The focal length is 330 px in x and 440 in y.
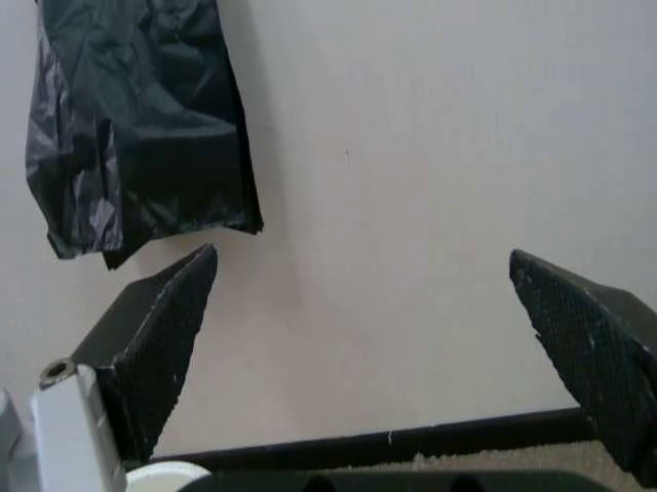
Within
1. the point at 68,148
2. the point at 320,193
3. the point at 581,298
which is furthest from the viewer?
the point at 320,193

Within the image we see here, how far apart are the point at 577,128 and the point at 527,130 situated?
0.06 meters

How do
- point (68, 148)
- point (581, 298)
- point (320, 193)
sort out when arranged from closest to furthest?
point (581, 298) → point (68, 148) → point (320, 193)

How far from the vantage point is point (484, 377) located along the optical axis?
551 millimetres

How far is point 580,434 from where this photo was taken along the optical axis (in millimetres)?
553

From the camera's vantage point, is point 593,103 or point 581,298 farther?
point 593,103

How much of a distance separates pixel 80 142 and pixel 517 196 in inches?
21.61

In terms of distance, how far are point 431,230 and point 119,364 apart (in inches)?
18.40

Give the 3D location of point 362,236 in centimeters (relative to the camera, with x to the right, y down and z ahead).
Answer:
(5.7, -1.3, 50.6)

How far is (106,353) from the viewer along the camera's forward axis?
0.238 feet

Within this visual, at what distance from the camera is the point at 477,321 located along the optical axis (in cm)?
52.2

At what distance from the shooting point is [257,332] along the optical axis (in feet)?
1.90

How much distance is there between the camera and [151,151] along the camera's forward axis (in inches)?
14.40

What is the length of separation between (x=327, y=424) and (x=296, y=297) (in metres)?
0.21

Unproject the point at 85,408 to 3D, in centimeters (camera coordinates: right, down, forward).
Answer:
(-4.6, 2.3, 6.3)

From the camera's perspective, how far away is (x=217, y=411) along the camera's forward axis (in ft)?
2.11

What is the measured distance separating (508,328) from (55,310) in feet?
2.65

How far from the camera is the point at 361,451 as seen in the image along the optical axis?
623 millimetres

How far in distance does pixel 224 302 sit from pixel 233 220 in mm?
191

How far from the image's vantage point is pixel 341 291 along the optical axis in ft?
1.76

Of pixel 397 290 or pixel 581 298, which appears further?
pixel 397 290

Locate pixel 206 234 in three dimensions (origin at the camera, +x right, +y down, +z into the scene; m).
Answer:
(-0.191, -0.016, 0.538)

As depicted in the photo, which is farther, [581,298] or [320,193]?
[320,193]
